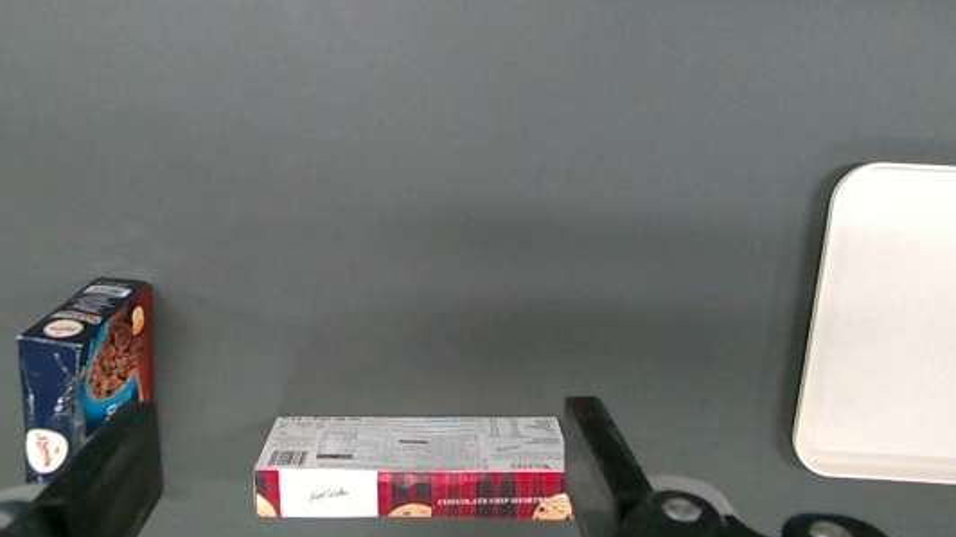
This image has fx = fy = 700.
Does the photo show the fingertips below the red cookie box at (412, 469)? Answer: no
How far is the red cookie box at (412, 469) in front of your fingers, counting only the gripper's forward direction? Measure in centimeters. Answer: around 31.3 cm
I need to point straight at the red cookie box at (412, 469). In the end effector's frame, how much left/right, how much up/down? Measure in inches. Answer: 0.7 in right, 8.5 in down
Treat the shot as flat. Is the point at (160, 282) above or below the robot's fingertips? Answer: above
